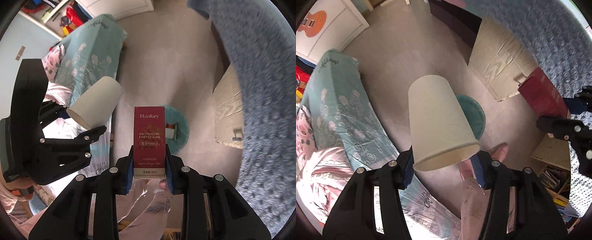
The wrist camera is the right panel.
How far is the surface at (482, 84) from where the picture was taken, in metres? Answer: 0.75
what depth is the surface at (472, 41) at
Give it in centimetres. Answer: 77
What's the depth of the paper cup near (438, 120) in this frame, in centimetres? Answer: 8
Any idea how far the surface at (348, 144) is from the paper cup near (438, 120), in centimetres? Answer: 47
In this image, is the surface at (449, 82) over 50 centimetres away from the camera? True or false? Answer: True.
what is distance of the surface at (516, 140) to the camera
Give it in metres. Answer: 0.72
